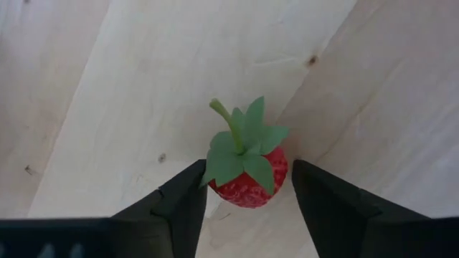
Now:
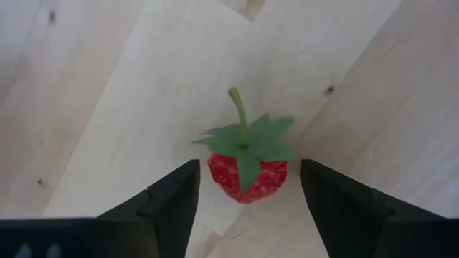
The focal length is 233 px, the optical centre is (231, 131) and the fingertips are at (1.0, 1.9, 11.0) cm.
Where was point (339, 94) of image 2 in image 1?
[322, 65]
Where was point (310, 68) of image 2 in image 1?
[290, 38]
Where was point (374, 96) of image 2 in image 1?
[360, 65]
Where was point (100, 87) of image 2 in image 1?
[80, 69]
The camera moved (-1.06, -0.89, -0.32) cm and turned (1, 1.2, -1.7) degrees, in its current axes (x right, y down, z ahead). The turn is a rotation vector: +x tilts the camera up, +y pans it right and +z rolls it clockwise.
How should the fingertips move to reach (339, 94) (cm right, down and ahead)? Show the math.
In image 1: (322, 65)
Lens distortion: small
With the camera's turn undone = (322, 65) rotated by (-1, -1.2, 1.7) degrees = (318, 72)
Shift in y = 72 − 94 = -22 px
Pixels from centre = 72 − 131 = -59 px
Depth = (focal length × move down − pixels from centre × move ahead) / shift = (233 × (-0.89) − (-59) × (-0.32)) / (-22) = (-207.37 − 18.88) / (-22) = -226.25 / (-22) = 10.3 cm
Right of the camera = (x − centre x) × depth / focal length = (339 − 231) × 10.3 / 233 = 4.8 cm
Down from the camera = (y − centre y) × depth / focal length = (94 − 131) × 10.3 / 233 = -1.6 cm
From the fingertips = (right, down, depth) − fingertips = (4.8, -1.6, 10.3) − (1.0, 1.9, 11.0) = (3.8, -3.5, -0.7) cm
Between the fingers? no
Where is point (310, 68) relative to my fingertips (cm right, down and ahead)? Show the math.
In image 1: (290, 38)
Lens distortion: small
With the camera's turn undone = (290, 38) rotated by (-1, -1.2, 1.7) degrees = (287, 45)
Shift in x = 287 − 310 = -23 px
Pixels from centre = 287 − 231 = 56 px
Depth = (focal length × move right − pixels from centre × move ahead) / shift = (233 × (-1.06) − 56 × (-0.32)) / (-23) = (-246.98 − (-17.92)) / (-23) = -229.06 / (-23) = 10.0 cm
Right of the camera = (x − centre x) × depth / focal length = (310 − 231) × 10.0 / 233 = 3.4 cm
Down from the camera = (y − centre y) × depth / focal length = (68 − 131) × 10.0 / 233 = -2.7 cm
From the fingertips = (right, down, depth) − fingertips = (3.4, -2.7, 10.0) − (1.0, 1.9, 11.0) = (2.4, -4.6, -1.0) cm
Between the fingers? no
